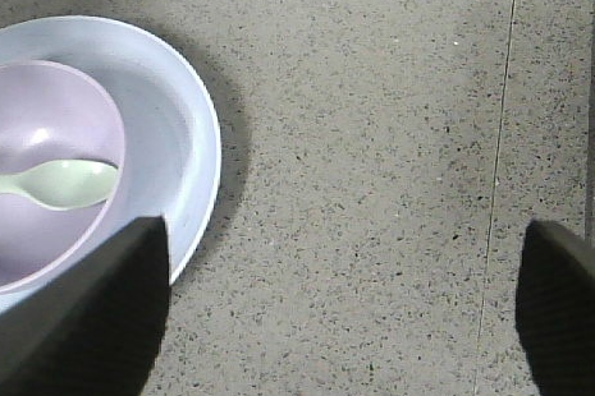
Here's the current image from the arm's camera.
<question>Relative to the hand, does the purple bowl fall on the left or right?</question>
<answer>left</answer>
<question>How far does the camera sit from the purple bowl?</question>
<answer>41.1 cm</answer>
